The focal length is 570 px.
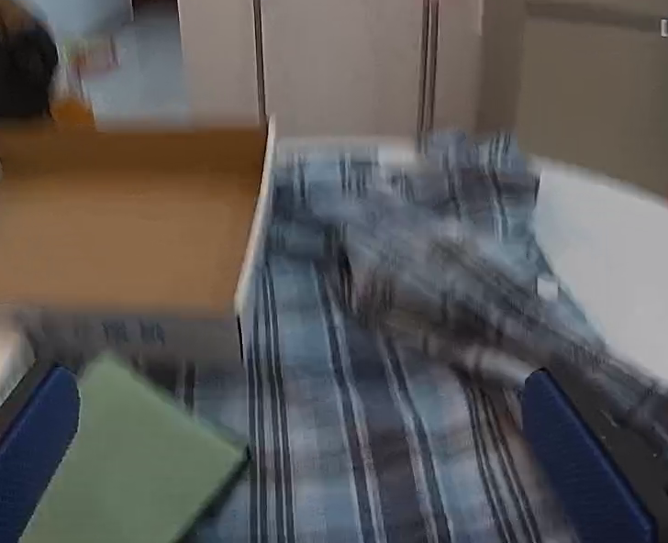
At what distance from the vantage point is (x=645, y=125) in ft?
4.00

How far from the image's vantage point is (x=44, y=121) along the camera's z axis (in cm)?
144.8

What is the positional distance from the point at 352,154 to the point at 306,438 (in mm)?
262

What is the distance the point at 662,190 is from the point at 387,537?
4.802 ft

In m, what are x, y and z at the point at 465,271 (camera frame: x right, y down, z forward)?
(0.072, 0.001, 0.302)

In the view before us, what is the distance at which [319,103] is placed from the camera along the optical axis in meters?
1.71

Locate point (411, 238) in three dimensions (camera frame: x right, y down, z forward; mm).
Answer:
(45, -19, 328)

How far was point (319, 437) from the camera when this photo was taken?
241 millimetres

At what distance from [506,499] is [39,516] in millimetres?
179

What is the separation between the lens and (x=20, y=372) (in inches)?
9.77

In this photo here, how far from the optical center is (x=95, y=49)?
2.96m

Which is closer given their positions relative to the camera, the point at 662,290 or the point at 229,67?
the point at 662,290

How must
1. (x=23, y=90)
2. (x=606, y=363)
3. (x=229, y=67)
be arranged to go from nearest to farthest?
1. (x=606, y=363)
2. (x=23, y=90)
3. (x=229, y=67)

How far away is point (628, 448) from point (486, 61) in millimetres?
1596

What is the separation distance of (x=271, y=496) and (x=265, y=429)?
35 millimetres

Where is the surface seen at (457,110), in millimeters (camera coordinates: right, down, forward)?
(393, -497, 1692)

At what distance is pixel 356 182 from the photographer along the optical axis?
38.8 cm

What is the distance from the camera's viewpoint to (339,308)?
12.06 inches

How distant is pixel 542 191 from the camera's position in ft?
1.35

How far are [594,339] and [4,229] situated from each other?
1.240 ft

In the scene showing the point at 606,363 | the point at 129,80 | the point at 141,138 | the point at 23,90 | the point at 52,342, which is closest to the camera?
the point at 606,363

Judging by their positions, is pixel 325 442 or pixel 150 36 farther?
pixel 150 36

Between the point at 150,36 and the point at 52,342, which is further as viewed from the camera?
the point at 150,36
